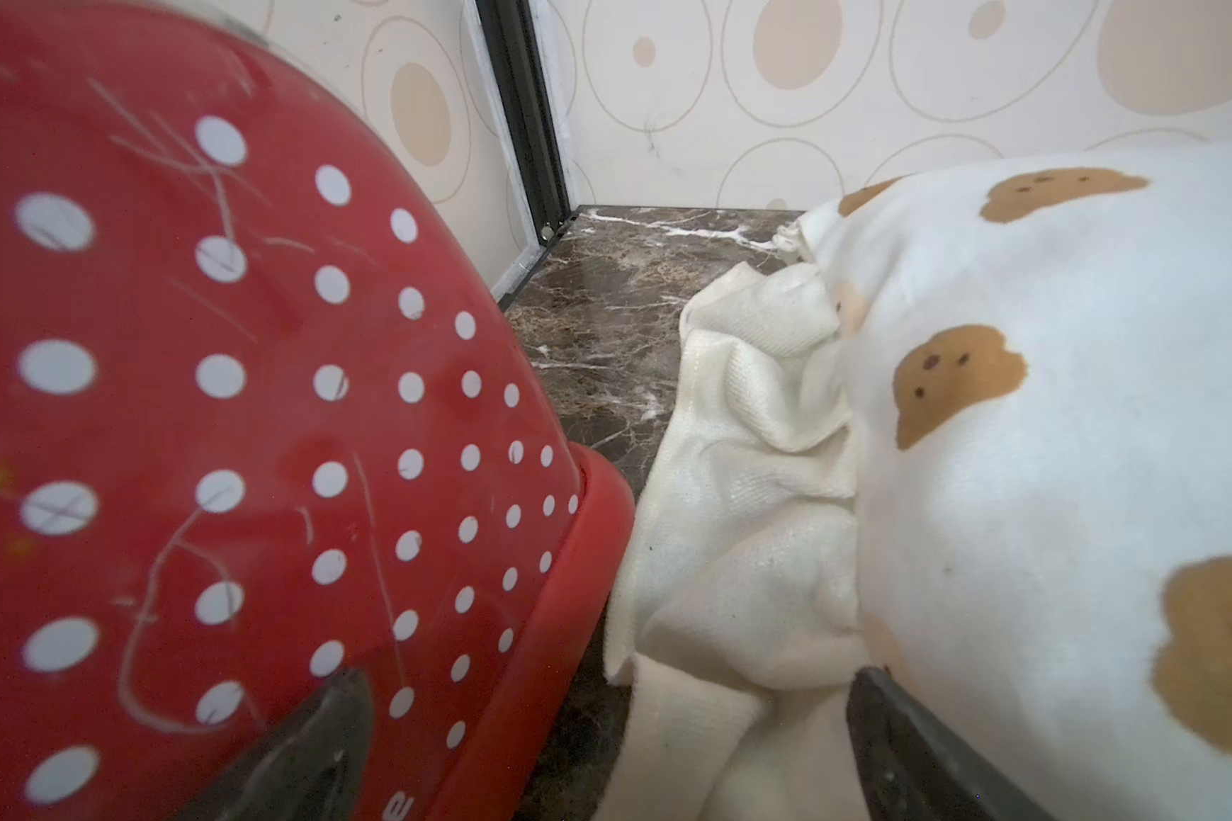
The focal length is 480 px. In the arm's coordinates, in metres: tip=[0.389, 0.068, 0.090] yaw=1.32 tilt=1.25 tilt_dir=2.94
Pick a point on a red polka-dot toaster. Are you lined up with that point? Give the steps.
Red polka-dot toaster: pixel (281, 533)
Where the gripper would land if it went straight down: (634, 748)
Gap right in the picture: about -0.053 m
Gap up in the picture: about 0.015 m
Picture right, in the arm's axes = (cos(yaw), sin(yaw)) = (cos(1.32), sin(1.32)) = (0.248, 0.969)
Picture up, in the arm's axes = (-sin(yaw), cos(yaw)) = (-0.969, 0.248)
Move = gap right * picture right + gap up * picture up = -0.053 * (0.248, 0.969) + 0.015 * (-0.969, 0.248) = (-0.028, -0.048) m
New position = tip + move = (0.389, 0.068) + (-0.028, -0.048) = (0.361, 0.020) m
Length of the move = sqrt((-0.028)^2 + (-0.048)^2) = 0.056 m
Lined up (within 0.02 m)? 0.056 >= 0.02, so no
